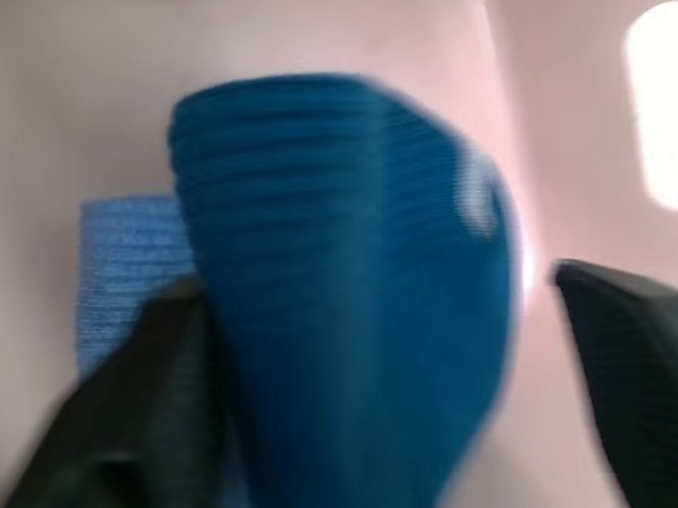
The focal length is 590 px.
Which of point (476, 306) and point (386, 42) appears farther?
point (386, 42)

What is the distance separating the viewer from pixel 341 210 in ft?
0.25

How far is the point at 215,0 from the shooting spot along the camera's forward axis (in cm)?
14.7

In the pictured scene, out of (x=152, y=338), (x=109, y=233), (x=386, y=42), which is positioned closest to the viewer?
(x=152, y=338)

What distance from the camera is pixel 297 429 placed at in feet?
0.24

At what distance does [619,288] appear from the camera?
0.266 ft

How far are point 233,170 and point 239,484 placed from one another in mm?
41

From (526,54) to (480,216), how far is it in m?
0.10

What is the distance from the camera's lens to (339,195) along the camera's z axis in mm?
76

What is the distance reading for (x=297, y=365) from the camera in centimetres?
7.4

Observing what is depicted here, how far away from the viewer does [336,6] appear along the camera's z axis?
0.17m

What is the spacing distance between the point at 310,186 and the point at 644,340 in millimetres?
46

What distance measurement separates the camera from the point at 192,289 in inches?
3.04

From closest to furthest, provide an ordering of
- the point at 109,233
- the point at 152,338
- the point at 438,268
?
1. the point at 152,338
2. the point at 109,233
3. the point at 438,268

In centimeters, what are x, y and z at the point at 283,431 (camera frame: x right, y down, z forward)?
(-0.7, 2.2, 7.5)

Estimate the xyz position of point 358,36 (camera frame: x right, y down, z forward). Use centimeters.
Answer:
(0.6, -6.7, 17.7)

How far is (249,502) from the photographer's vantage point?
0.08 meters

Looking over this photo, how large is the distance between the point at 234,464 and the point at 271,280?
0.03 metres

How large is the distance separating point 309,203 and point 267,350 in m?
0.02

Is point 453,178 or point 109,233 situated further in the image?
point 453,178

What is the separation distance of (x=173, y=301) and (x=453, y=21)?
0.539ft

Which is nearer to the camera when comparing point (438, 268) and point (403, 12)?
point (438, 268)

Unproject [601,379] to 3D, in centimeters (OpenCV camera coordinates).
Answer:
(3.9, 1.9, 8.7)
